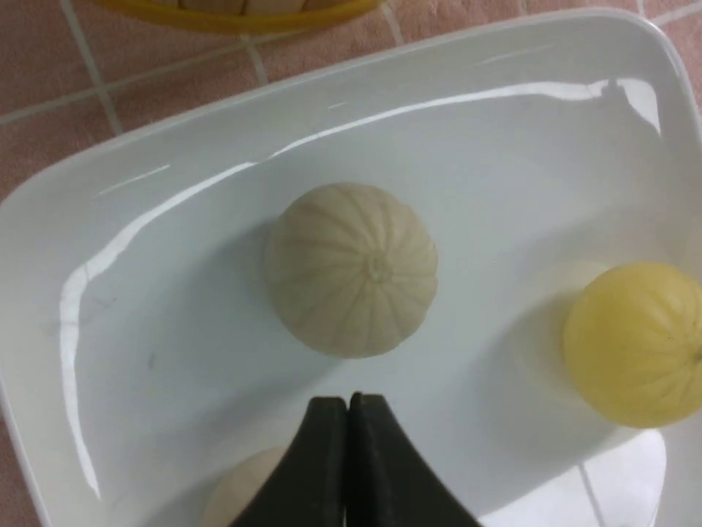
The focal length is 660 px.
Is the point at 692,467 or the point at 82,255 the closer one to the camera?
the point at 82,255

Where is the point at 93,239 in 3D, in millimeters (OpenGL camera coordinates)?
(-75, 7, -190)

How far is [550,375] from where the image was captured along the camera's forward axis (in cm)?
23.9

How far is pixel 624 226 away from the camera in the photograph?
0.803 feet

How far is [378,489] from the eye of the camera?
0.08m

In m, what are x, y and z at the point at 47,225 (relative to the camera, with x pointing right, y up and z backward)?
(-0.084, 0.011, -0.181)

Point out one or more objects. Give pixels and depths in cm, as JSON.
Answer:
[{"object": "yellow-green bun", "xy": [647, 344], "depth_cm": 20.6}]

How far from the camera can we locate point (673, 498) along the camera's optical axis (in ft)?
0.83

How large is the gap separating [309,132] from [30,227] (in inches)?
3.42

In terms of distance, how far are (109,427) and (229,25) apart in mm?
129

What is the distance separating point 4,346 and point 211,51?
0.11 m

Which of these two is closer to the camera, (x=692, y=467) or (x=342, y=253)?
(x=342, y=253)

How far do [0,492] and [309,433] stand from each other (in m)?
0.14

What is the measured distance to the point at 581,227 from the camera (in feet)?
0.79

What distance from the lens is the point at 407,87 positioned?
0.706ft

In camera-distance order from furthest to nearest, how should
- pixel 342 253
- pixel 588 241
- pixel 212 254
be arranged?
pixel 588 241 > pixel 212 254 > pixel 342 253

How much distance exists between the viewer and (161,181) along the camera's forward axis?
195 millimetres

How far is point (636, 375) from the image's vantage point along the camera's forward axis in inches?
8.21
